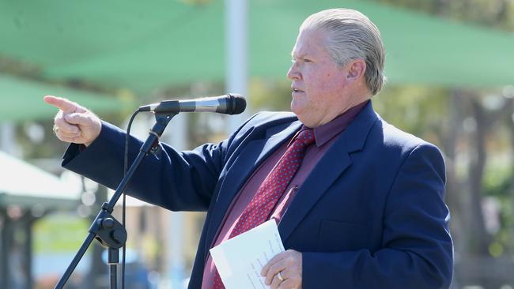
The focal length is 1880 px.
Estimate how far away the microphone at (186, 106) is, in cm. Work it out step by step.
Edges: (139, 107), (246, 106)
Real size parallel to the image plane: about 33.9 cm
Size in the image = sqrt((246 - 139)^2 + (107 - 106)^2) = 107 px
Distance from the camera = focal length * real size / size in the image = 1880 * 33.9 / 107 = 595.6 cm
